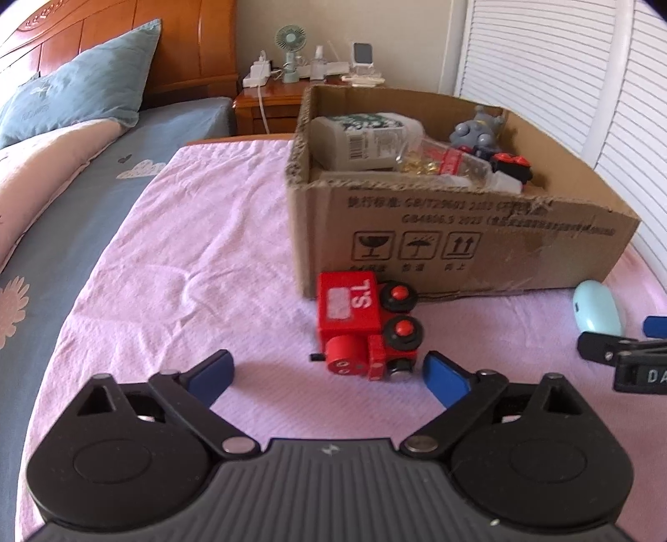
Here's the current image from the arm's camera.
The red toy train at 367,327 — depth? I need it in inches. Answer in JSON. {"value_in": 5.4}
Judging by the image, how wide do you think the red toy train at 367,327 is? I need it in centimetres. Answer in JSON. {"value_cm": 4.9}
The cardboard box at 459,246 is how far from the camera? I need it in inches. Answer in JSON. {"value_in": 6.0}
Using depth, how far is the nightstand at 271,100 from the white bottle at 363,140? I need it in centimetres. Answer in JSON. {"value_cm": 65.4}
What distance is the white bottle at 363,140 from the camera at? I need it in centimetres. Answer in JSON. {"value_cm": 22.3}
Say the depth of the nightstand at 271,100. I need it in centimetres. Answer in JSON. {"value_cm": 72.8}
